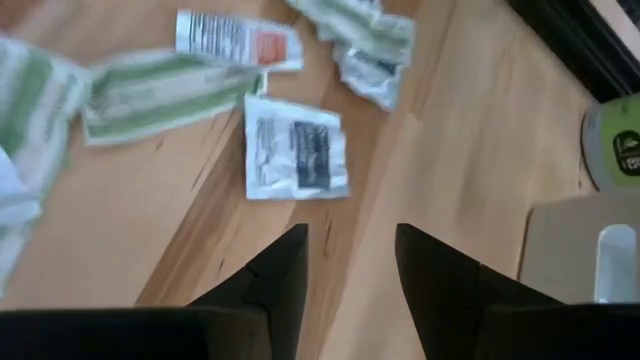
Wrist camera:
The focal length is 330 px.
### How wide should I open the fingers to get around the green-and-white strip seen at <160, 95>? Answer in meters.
0.034 meters.

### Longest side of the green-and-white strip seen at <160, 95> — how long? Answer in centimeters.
7.4 centimeters.

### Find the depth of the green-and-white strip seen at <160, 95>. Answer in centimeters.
14.0 centimeters.

